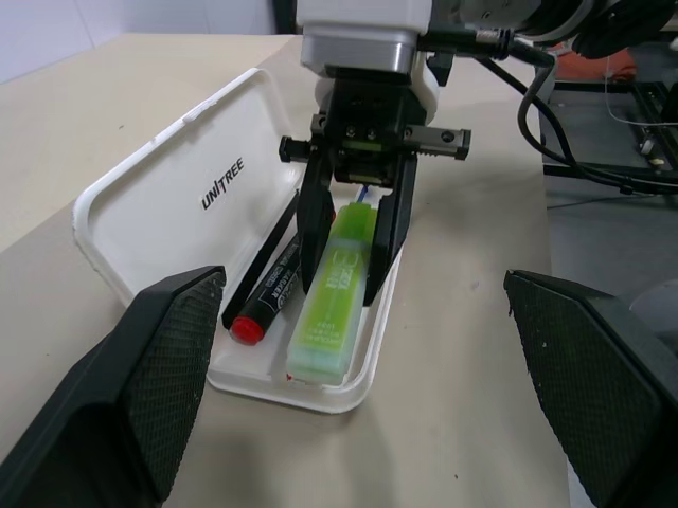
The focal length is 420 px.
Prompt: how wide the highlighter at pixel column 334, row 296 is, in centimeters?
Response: 2.5 centimeters

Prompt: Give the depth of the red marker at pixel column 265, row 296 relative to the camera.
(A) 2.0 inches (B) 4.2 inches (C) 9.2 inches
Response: (C) 9.2 inches

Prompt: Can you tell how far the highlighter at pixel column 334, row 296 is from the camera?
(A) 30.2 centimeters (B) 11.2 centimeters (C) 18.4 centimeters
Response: (C) 18.4 centimeters

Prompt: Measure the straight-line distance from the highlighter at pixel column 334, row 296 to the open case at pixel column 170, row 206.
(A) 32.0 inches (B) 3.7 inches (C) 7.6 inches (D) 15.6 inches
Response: (B) 3.7 inches

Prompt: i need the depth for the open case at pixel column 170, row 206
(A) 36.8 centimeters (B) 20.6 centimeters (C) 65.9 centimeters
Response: (B) 20.6 centimeters

